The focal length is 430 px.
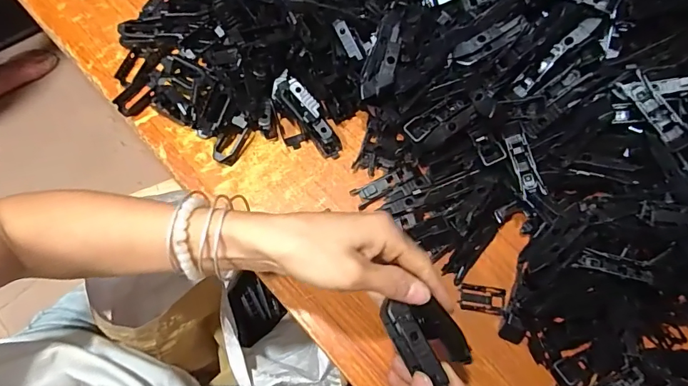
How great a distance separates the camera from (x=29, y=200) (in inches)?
11.92

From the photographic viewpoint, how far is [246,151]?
0.427 m

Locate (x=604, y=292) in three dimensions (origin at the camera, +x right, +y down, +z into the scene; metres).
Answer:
(0.205, 0.079, 0.339)

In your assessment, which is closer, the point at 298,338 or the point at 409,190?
the point at 409,190

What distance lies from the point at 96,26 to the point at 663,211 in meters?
0.574

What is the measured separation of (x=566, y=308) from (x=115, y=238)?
342 mm

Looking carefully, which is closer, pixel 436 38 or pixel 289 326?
pixel 436 38

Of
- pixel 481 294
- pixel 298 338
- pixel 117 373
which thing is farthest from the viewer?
pixel 298 338

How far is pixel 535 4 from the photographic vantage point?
39.3cm

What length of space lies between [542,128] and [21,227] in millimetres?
404

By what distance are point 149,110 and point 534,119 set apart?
371mm

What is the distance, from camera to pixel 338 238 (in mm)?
259

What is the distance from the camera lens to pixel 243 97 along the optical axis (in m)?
0.417

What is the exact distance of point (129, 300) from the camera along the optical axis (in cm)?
42.3

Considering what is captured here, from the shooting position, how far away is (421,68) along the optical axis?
36.6 cm

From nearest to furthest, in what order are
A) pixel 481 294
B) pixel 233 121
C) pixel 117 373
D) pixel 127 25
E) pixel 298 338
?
pixel 117 373 → pixel 481 294 → pixel 233 121 → pixel 127 25 → pixel 298 338

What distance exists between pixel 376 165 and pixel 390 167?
16 mm

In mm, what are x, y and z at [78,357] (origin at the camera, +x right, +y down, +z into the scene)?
(-203, 126, 328)

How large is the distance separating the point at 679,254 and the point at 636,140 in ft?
0.338

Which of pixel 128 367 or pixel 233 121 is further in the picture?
pixel 233 121

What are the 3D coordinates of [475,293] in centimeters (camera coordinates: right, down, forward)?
(11.6, 8.9, 37.9)

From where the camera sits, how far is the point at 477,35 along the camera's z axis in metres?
0.380

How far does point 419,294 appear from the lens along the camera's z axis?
0.899 feet
